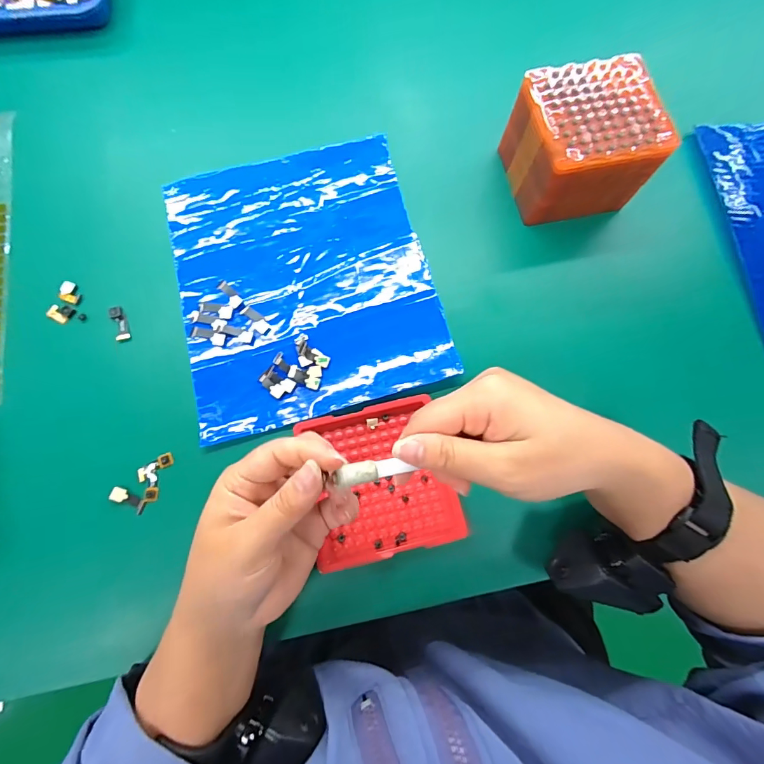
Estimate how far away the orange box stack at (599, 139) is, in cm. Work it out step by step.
Edges: (498, 152), (673, 124)
Physical size: about 13.6 cm
Apparent size = sqrt((673 - 498)^2 + (152 - 124)^2) = 177 px
Focal length: about 410 px
Distance = focal length * physical size / apparent size = 410 * 13.6 / 177 = 31.5 cm
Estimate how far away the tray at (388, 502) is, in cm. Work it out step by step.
Edges: (316, 563), (468, 528)
Physical size: about 10.8 cm
Apparent size = sqrt((468 - 316)^2 + (563 - 528)^2) = 156 px
Distance = focal length * physical size / apparent size = 410 * 10.8 / 156 = 28.4 cm
